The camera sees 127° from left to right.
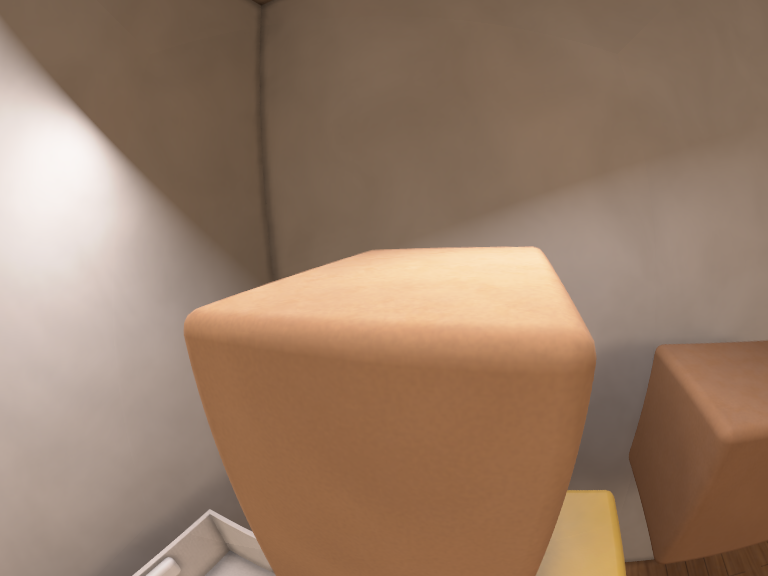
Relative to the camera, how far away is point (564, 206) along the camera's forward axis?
870mm

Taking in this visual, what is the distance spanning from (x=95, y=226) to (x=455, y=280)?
2.722 ft

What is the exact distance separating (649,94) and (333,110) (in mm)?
1013

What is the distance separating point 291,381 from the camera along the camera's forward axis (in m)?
0.264

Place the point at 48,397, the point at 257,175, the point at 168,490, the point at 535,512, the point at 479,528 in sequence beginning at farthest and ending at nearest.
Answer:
the point at 257,175 > the point at 168,490 > the point at 48,397 > the point at 479,528 > the point at 535,512

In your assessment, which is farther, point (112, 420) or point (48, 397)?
point (112, 420)

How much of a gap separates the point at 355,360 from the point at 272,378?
0.279 ft

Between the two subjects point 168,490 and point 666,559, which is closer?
point 666,559

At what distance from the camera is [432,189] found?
1.002 metres

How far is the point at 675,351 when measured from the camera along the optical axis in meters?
0.620

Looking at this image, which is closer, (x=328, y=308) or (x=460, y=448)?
(x=460, y=448)

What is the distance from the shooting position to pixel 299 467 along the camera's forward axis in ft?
0.948

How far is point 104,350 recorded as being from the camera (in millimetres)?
650

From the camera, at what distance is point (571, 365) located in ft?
0.603

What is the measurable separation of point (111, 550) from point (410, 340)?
106.6 centimetres

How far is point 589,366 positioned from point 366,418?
0.525 ft

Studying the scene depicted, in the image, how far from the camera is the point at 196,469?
2.913 ft

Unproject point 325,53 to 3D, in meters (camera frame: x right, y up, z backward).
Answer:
(-0.206, 0.826, -1.014)

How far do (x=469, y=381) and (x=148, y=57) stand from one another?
1123 mm

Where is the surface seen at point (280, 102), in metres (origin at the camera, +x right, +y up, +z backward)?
(-0.384, 0.689, -1.119)

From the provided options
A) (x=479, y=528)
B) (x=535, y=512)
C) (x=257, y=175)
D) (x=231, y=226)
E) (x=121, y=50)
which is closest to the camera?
(x=535, y=512)

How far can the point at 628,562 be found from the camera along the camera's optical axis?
38.58 inches

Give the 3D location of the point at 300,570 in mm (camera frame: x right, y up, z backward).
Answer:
(-116, -393, -359)
